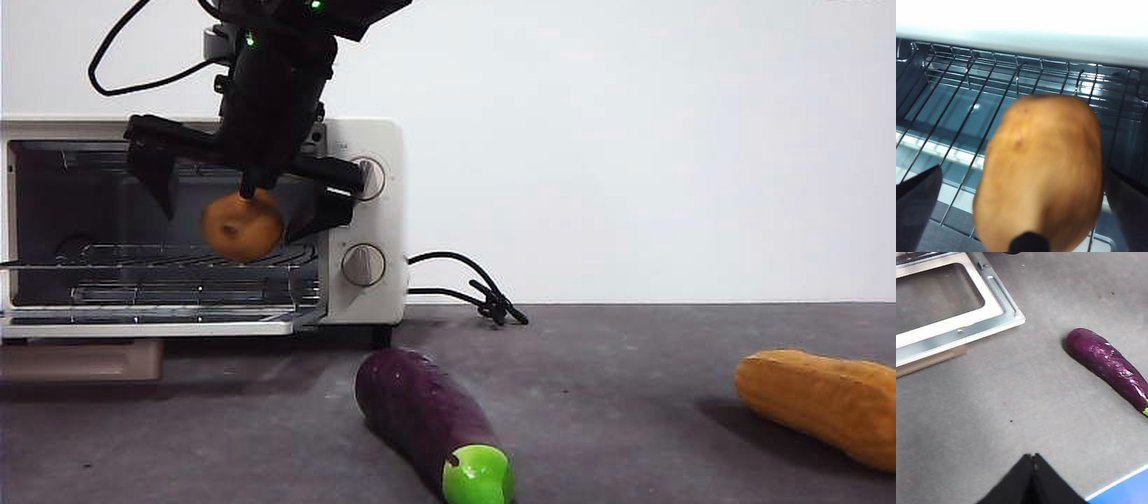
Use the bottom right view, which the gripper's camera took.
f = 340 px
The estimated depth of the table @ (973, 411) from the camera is forty-two centimetres.
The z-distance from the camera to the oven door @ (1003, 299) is forty-five centimetres.
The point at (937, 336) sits forty-one centimetres from the camera.
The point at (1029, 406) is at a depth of forty-three centimetres.
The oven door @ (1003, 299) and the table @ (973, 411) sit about fifteen centimetres from each other.
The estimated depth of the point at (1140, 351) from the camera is forty-nine centimetres.
